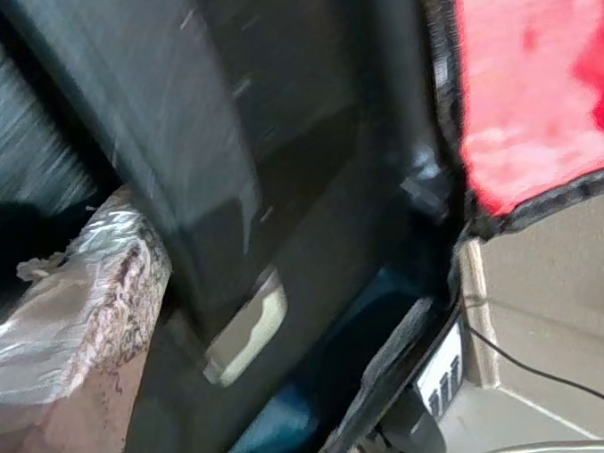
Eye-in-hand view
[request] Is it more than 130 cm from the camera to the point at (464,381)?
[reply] nope
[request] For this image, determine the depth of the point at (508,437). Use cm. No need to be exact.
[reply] The point at (508,437) sits about 68 cm away.
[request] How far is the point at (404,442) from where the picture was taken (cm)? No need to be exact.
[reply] Depth: 54 cm.
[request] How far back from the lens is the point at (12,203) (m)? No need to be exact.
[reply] Approximately 0.11 m.
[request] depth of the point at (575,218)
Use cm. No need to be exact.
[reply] The depth is 40 cm.
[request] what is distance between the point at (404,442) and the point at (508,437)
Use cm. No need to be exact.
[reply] Roughly 22 cm in a straight line.
